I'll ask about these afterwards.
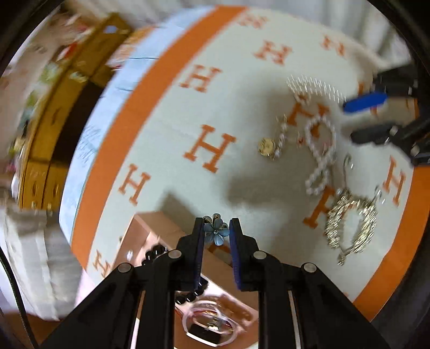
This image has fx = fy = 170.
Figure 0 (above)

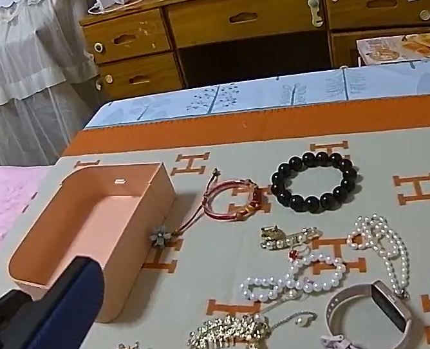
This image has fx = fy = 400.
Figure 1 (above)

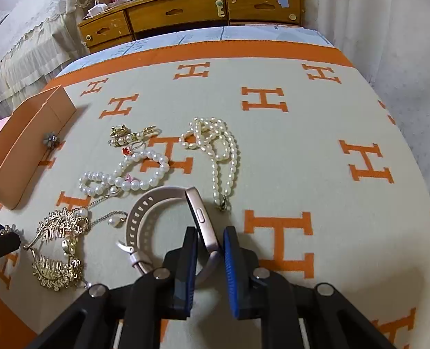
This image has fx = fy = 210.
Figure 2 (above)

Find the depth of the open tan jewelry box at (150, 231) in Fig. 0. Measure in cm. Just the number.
13.6
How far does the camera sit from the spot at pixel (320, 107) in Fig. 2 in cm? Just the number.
19.2
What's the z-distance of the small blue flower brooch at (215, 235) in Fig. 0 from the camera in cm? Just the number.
12.1
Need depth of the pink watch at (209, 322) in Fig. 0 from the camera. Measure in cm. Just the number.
14.8
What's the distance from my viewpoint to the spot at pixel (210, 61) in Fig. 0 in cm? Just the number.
19.3
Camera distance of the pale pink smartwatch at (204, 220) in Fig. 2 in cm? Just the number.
11.6
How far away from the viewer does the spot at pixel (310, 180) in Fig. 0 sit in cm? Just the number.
14.6
